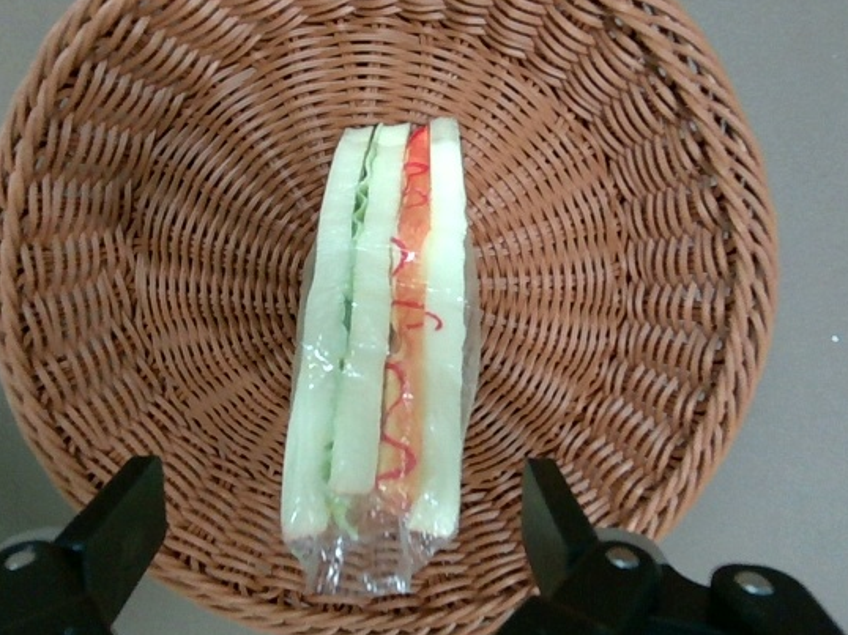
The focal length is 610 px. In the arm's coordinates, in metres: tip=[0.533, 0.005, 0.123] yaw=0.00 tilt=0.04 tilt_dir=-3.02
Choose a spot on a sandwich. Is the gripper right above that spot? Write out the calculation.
Sandwich: pixel (382, 342)
Going straight down, the gripper lands at: (348, 466)
Gap right in the image ≈ 0.009 m
Gap up in the image ≈ 0.028 m
Image right, in the arm's axes = (cos(yaw), sin(yaw)) = (cos(0.00), sin(0.00)) = (1.000, 0.000)
Image up, in the arm's axes = (-sin(yaw), cos(yaw)) = (0.000, 1.000)
Move = gap right × image right + gap up × image up = 0.009 × (1.000, 0.000) + 0.028 × (0.000, 1.000) = (0.009, 0.028) m
Goal = tip + move = (0.533, 0.005) + (0.009, 0.028) = (0.542, 0.033) m
Distance to move = √(0.009² + 0.028²) = 0.029 m
Lined up (within 0.02 m)? 0.029 ≥ 0.02, so no
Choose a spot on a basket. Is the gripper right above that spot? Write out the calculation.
Basket: pixel (122, 230)
Going straight down, the gripper lands at: (348, 466)
Gap right in the image ≈ -0.108 m
Gap up in the image ≈ 0.053 m
Image right, in the arm's axes = (cos(yaw), sin(yaw)) = (cos(0.00), sin(0.00)) = (1.000, 0.000)
Image up, in the arm's axes = (-sin(yaw), cos(yaw)) = (0.000, 1.000)
Move = gap right × image right + gap up × image up = -0.108 × (1.000, 0.000) + 0.053 × (0.000, 1.000) = (-0.108, 0.053) m
Goal = tip + move = (0.533, 0.005) + (-0.108, 0.053) = (0.425, 0.058) m
Distance to move = √((-0.108)² + 0.053²) = 0.120 m
Lined up (within 0.02 m)? 0.120 ≥ 0.02, so no
